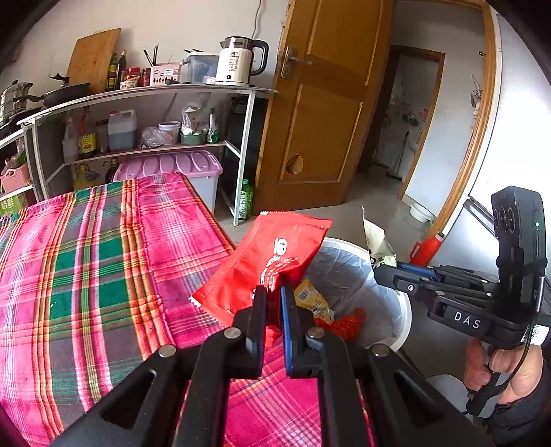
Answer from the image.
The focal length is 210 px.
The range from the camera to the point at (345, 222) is 142.8 centimeters.
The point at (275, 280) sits 11.8 centimeters from the camera.
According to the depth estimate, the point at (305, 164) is 121.2 centimeters from the camera.
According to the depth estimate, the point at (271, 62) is 80.5 centimeters from the camera.
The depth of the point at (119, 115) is 73.2 centimeters.
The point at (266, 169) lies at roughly 110.5 centimeters from the camera.
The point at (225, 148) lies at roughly 119.7 centimeters from the camera.
